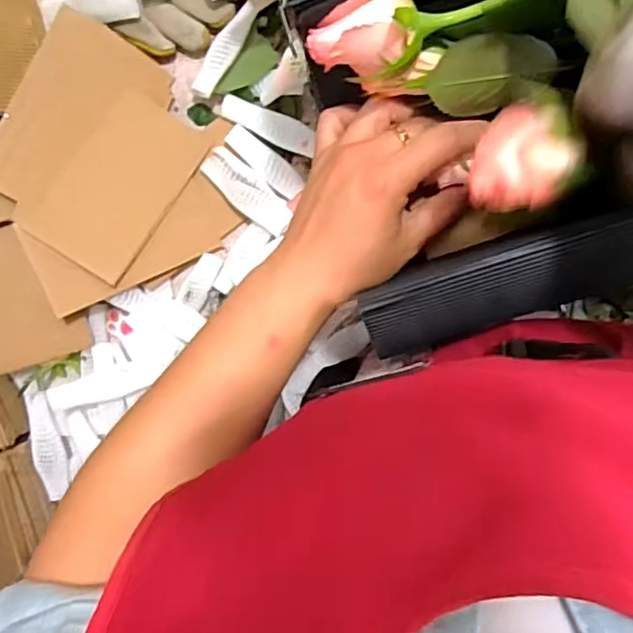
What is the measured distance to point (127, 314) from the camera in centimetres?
47.1

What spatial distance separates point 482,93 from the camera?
0.959 ft

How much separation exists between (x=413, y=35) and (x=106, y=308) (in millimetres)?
333

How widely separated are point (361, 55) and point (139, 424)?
21.3cm

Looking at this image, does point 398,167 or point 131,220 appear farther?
point 131,220

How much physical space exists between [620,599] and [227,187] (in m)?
0.399

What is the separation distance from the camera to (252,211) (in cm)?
46.1

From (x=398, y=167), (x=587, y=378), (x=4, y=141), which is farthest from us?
(x=4, y=141)

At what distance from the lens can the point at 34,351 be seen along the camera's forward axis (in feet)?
1.528

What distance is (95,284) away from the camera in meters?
0.450

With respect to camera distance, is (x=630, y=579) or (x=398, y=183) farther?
(x=398, y=183)

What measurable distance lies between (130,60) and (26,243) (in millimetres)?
167

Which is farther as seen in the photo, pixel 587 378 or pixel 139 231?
pixel 139 231

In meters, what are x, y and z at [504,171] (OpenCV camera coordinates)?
(0.073, -0.057, 0.228)

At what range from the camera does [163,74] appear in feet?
1.528

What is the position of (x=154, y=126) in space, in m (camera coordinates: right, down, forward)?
(-0.131, -0.154, 0.463)

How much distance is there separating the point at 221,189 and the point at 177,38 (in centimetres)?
12.5

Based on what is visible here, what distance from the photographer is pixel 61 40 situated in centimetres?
44.3

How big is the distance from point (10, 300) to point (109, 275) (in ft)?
0.257

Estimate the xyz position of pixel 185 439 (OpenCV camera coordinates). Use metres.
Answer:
(-0.065, 0.061, 0.298)

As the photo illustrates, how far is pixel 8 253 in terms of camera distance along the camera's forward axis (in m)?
0.433

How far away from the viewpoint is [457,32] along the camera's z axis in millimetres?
285

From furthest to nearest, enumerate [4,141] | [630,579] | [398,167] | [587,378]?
1. [4,141]
2. [398,167]
3. [587,378]
4. [630,579]
